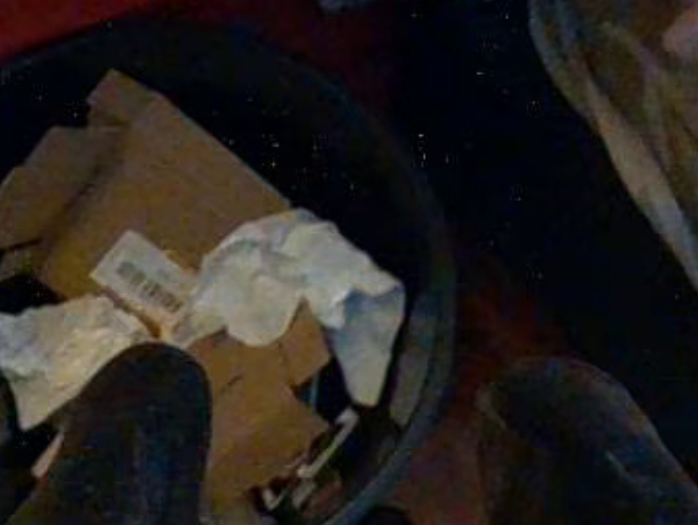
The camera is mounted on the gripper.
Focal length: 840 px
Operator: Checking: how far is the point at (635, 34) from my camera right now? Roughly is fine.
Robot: Around 15 in.
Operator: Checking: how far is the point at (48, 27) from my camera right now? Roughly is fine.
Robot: Around 14 in.
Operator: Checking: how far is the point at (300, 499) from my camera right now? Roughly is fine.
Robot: Around 16 in.
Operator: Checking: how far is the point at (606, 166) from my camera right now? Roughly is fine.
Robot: Around 17 in.
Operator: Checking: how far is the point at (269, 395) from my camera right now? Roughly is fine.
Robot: Around 15 in.
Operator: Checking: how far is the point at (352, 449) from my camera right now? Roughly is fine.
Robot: Around 15 in.
